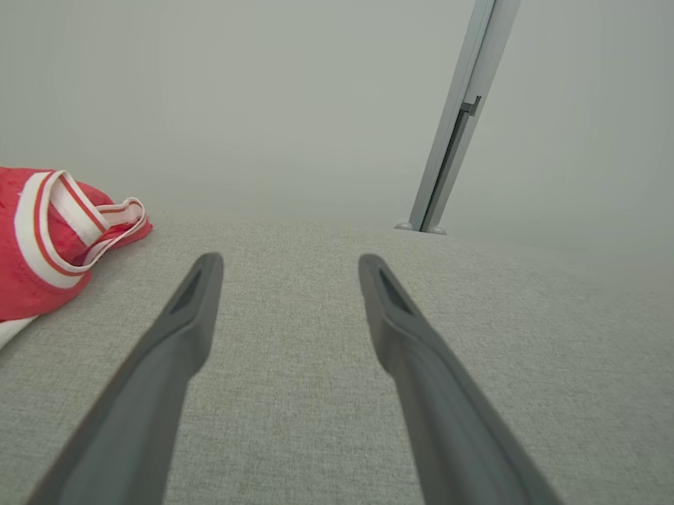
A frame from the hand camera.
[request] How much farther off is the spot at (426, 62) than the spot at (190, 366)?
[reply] Approximately 55.0 cm.
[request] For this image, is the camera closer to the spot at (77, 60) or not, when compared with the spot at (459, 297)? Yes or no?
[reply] No.
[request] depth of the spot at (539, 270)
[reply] Approximately 41.1 cm.
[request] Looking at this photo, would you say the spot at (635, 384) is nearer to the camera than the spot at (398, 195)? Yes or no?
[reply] Yes.
